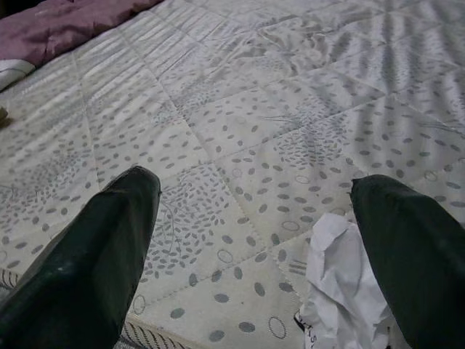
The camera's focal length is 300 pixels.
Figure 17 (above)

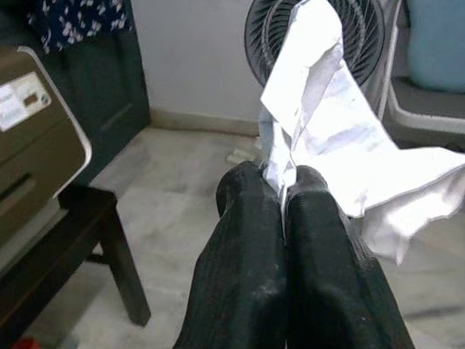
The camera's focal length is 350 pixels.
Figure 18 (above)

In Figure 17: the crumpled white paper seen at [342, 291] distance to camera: 13.5 cm
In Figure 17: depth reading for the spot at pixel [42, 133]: 35.6 cm
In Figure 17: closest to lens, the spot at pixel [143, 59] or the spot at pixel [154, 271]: The spot at pixel [154, 271]
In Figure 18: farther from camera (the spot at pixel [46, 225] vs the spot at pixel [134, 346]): The spot at pixel [134, 346]
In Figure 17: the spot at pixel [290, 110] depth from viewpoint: 30.7 cm
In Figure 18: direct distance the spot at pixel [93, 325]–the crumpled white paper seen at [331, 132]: 96.5 cm
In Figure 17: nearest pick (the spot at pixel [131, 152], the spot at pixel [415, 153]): The spot at pixel [415, 153]
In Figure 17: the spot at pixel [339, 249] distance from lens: 14.3 cm
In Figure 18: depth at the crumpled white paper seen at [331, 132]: 12.8 cm
